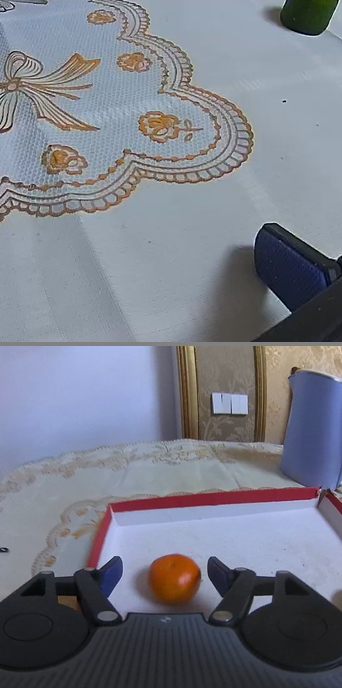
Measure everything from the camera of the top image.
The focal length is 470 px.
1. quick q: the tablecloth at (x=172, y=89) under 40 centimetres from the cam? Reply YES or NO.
YES.
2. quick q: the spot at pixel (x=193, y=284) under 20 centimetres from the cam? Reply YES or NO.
YES.
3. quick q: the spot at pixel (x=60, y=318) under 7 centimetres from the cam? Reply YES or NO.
NO.
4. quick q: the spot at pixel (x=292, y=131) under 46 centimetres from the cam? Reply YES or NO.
YES.
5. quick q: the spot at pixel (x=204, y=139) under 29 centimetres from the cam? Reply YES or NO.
YES.
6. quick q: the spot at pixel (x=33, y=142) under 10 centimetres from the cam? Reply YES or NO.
NO.
